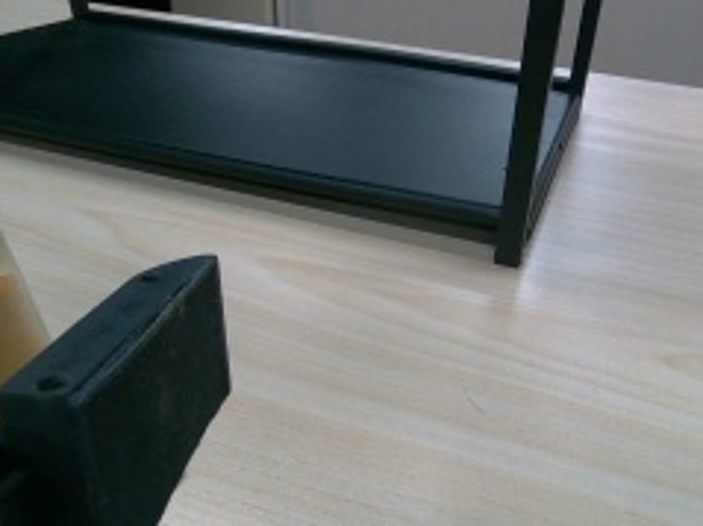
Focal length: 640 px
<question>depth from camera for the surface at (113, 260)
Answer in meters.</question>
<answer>0.282 meters</answer>
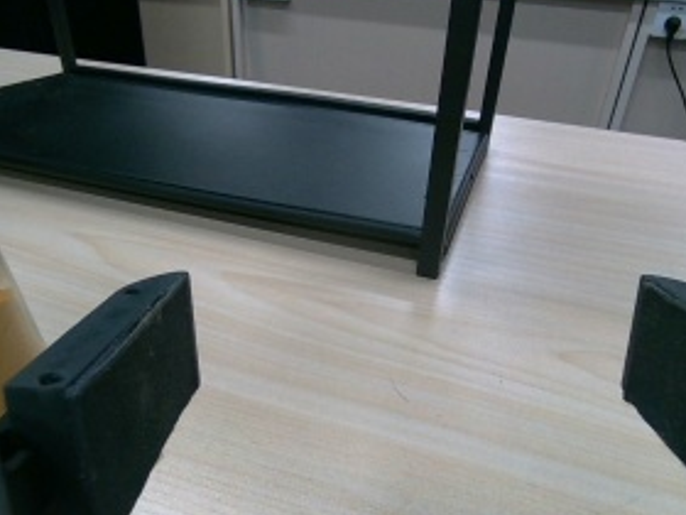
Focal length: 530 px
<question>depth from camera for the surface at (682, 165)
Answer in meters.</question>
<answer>0.464 meters</answer>
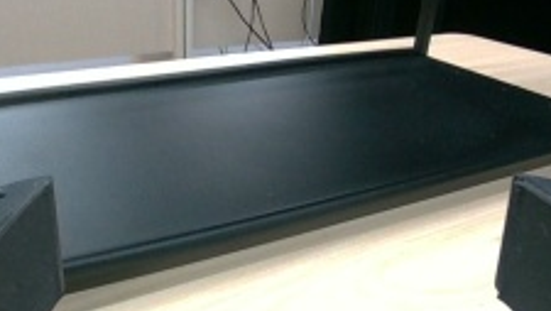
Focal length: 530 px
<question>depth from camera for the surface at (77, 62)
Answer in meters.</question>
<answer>1.490 meters</answer>
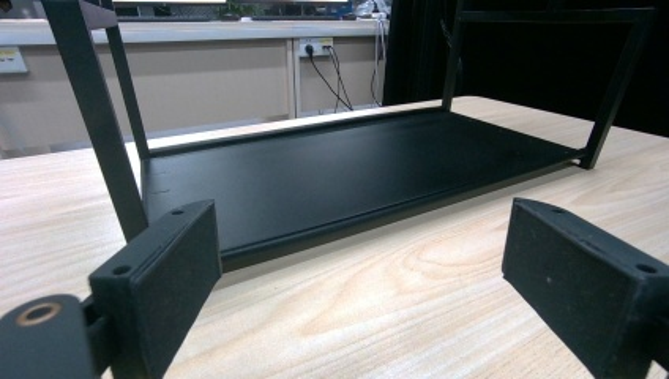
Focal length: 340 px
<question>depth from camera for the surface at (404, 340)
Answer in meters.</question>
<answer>0.173 meters</answer>
